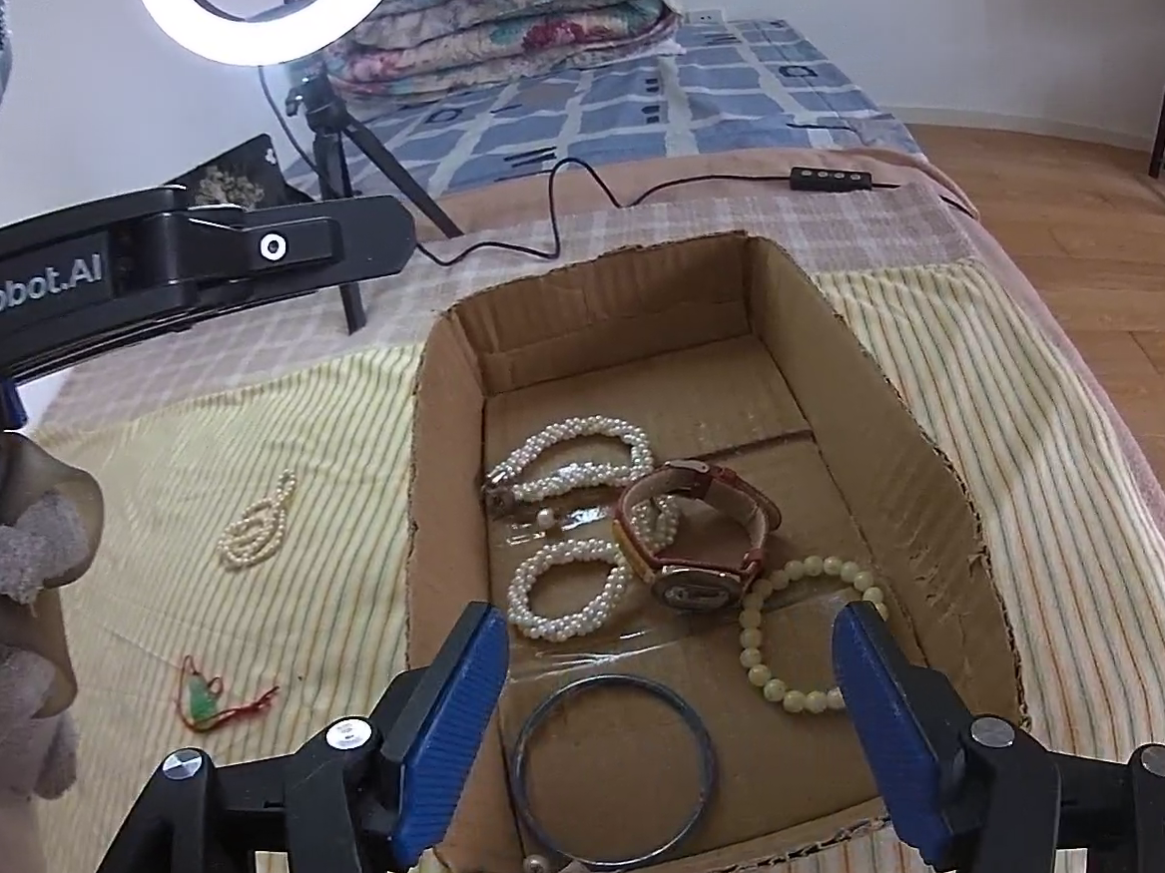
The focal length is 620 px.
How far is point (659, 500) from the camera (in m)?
0.255
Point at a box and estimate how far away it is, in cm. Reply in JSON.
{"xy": [713, 344], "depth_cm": 32.4}
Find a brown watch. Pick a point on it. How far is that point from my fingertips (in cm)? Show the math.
Where the fingertips would meet: pixel (675, 621), depth ≈ 12.9 cm
Brown watch: pixel (685, 583), depth ≈ 21.2 cm
Forward = object depth - fingertip depth = 21.2 - 12.9 = 8.3 cm
Right of the fingertips ≈ 0.4 cm
Down from the fingertips ≈ 0.9 cm
Total distance = √(forward² + right² + down²) = √(8.3² + 0.4² + 0.9²) = 8.4 cm
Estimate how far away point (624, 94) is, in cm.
78.6
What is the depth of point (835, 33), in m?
1.277
